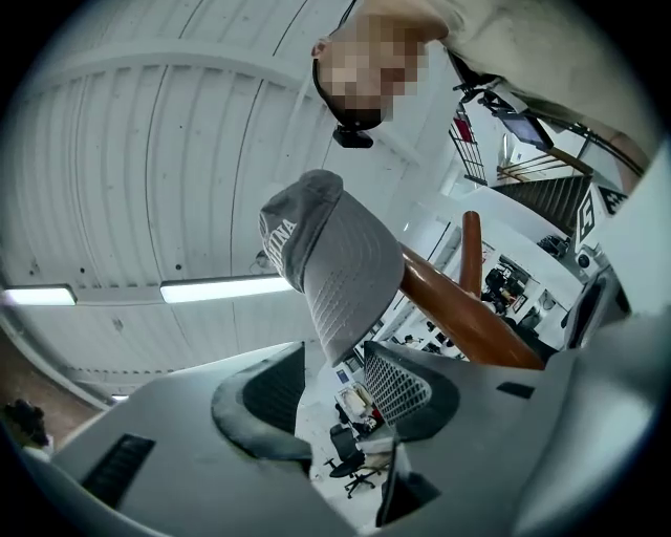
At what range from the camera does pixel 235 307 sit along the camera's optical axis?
5.829 feet

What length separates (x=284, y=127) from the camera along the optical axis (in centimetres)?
101.0

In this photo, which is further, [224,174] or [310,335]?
[310,335]

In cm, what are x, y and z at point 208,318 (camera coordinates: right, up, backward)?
(-157.8, -64.3, -162.9)

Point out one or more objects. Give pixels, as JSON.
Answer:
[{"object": "grey baseball cap", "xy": [337, 263]}]

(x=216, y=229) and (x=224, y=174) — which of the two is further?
(x=216, y=229)

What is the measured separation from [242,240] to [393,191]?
1998 mm

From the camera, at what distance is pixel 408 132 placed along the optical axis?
1550 mm

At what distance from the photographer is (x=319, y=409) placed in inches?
131.60

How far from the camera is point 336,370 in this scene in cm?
473.2

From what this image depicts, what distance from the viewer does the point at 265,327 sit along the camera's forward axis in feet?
7.52

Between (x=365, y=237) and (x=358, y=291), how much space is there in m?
0.04

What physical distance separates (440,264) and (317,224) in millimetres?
1882

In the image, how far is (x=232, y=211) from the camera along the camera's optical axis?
1.19 meters

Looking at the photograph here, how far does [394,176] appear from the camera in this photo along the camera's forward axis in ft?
6.17

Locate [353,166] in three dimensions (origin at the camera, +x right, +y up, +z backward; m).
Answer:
(0.212, 1.086, -1.529)

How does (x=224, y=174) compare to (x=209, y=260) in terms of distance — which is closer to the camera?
(x=224, y=174)

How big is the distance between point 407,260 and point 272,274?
142.2 cm
